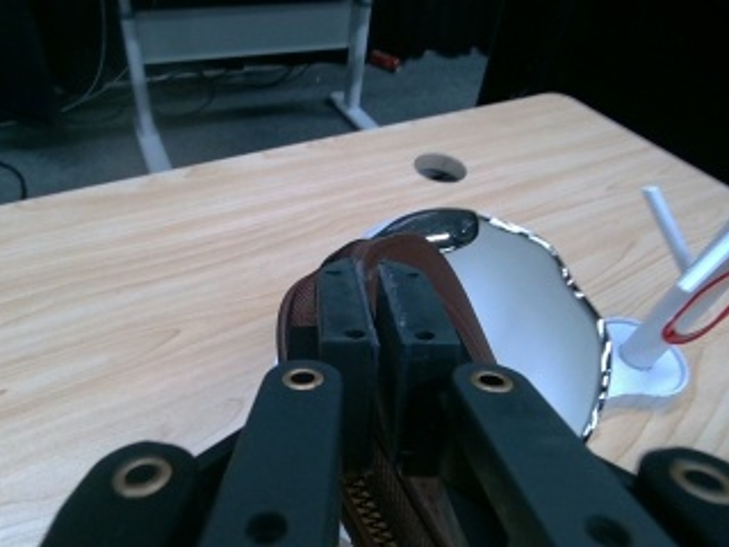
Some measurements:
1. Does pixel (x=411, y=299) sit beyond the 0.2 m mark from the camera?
no
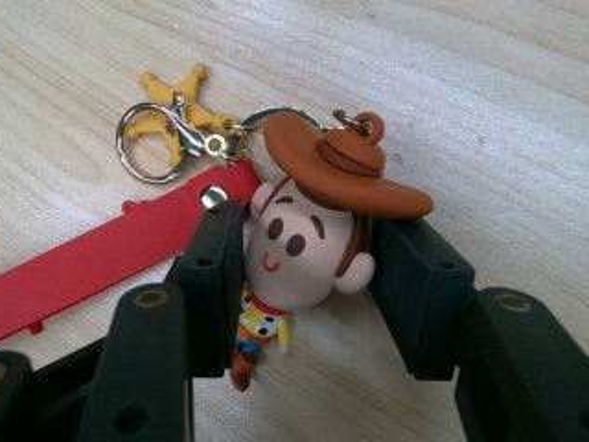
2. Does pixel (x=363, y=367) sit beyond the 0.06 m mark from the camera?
yes
